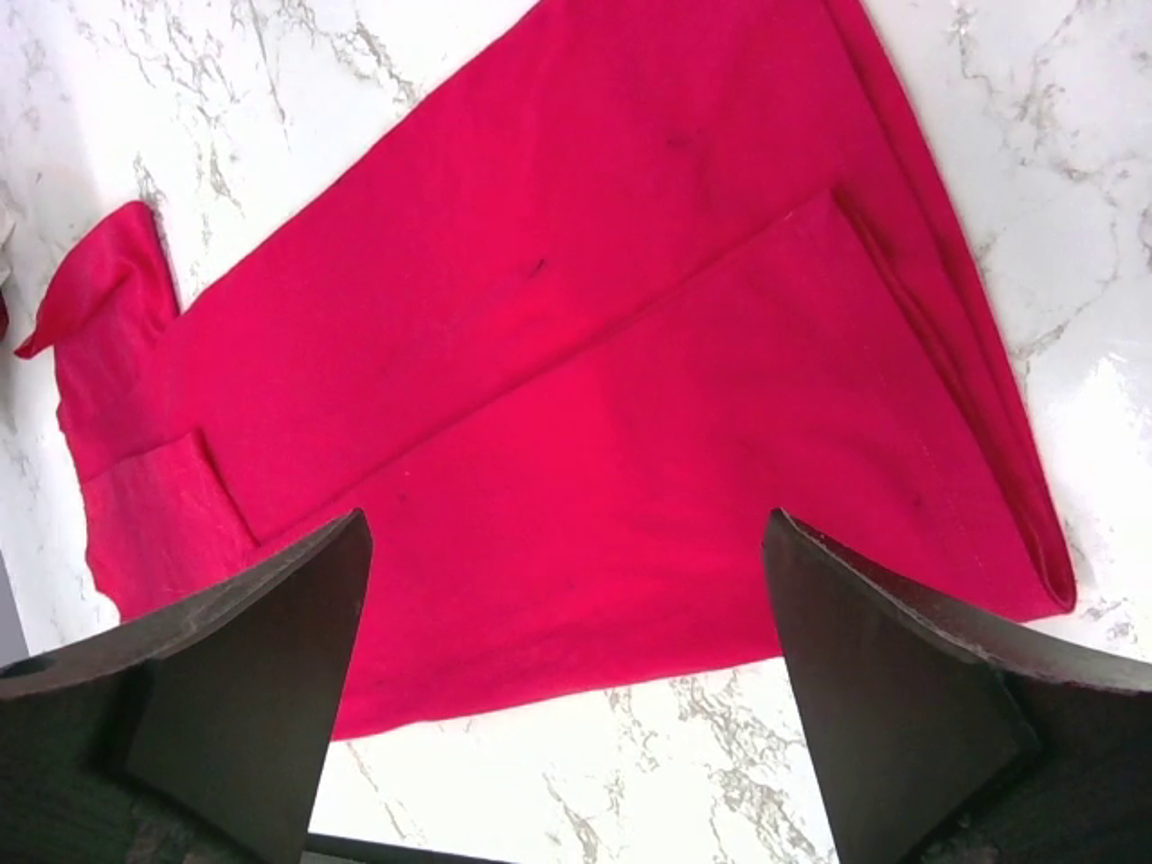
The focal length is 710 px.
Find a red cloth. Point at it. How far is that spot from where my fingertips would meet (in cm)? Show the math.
Where the fingertips would meet: at (563, 532), depth ≈ 14.9 cm
Red cloth: at (645, 296), depth ≈ 28.6 cm
Forward = object depth − fingertip depth = 28.6 − 14.9 = 13.7 cm
Right of the fingertips ≈ 3.1 cm
Down from the fingertips ≈ -7.7 cm
Total distance = √(forward² + right² + down²) = √(13.7² + 3.1² + (-7.7)²) = 16.0 cm
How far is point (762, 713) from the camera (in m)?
0.29
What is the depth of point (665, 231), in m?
0.28
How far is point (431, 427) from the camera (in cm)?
35.9
